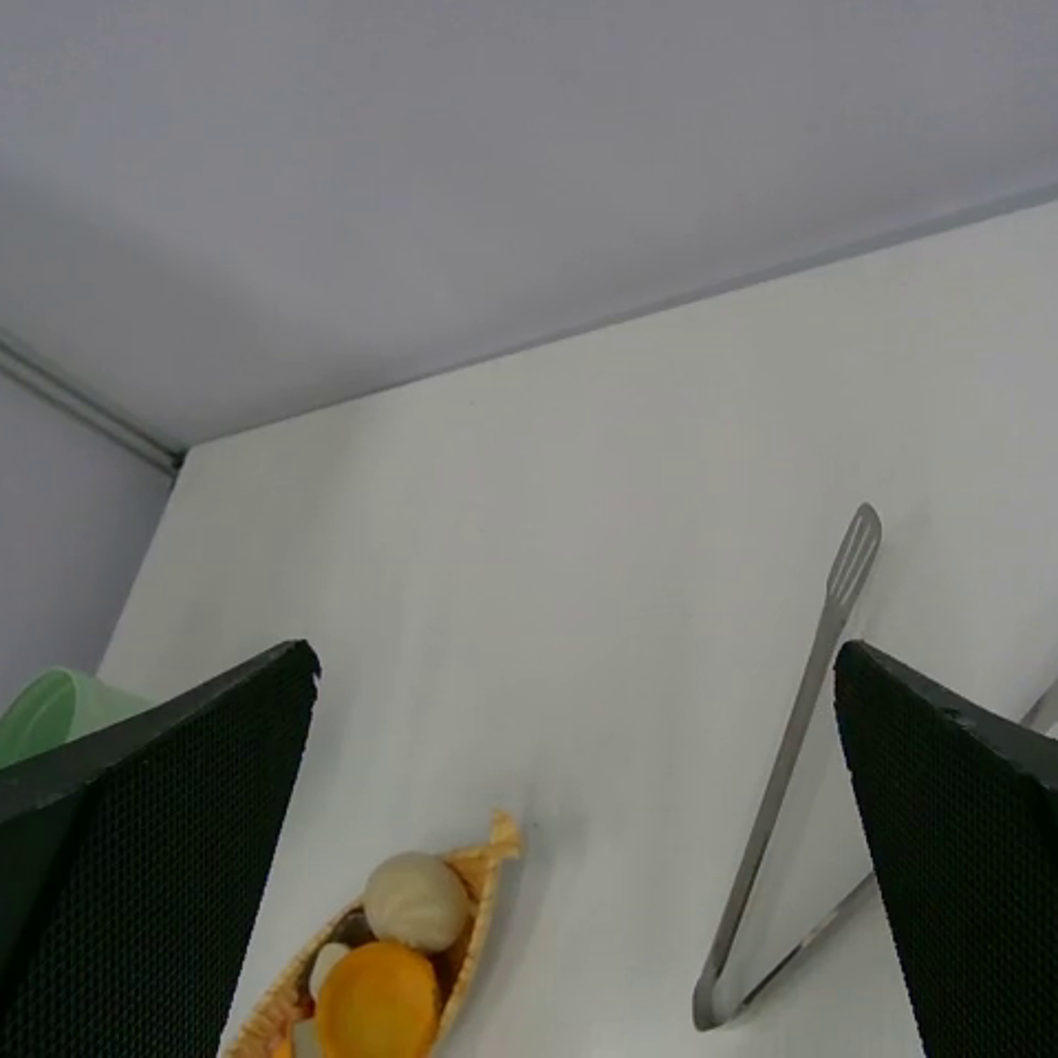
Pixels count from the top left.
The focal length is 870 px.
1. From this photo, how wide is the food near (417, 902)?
about 5.7 cm
